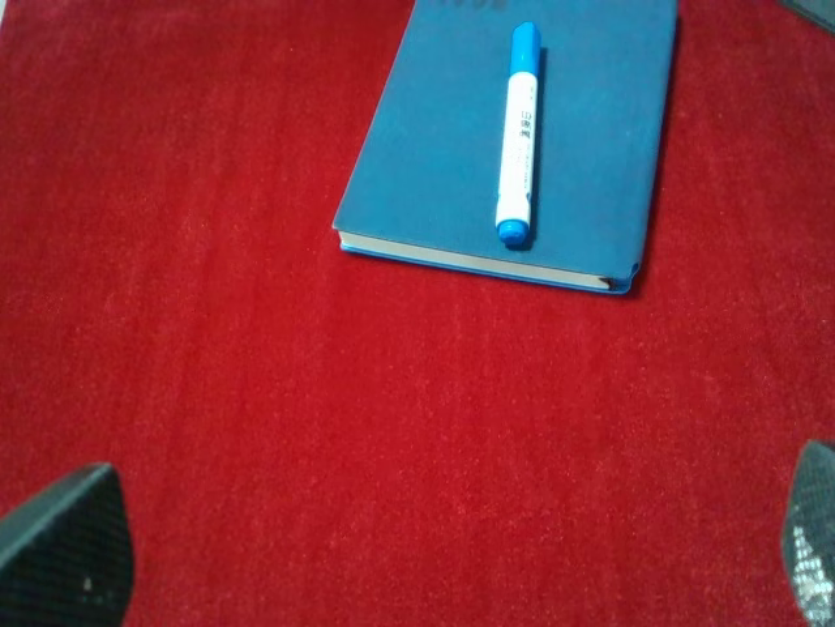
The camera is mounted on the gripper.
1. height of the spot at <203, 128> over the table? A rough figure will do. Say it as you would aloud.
zero centimetres
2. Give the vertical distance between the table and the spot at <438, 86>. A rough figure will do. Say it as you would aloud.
two centimetres
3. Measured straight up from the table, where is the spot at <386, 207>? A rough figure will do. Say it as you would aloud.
two centimetres
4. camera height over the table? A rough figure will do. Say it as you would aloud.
thirty-four centimetres
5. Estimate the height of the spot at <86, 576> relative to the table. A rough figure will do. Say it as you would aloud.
twenty-four centimetres
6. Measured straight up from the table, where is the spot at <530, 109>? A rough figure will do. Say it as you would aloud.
three centimetres
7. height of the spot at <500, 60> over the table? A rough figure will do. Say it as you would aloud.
two centimetres
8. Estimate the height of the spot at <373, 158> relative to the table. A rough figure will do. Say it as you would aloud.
two centimetres
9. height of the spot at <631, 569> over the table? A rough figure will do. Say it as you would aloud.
zero centimetres
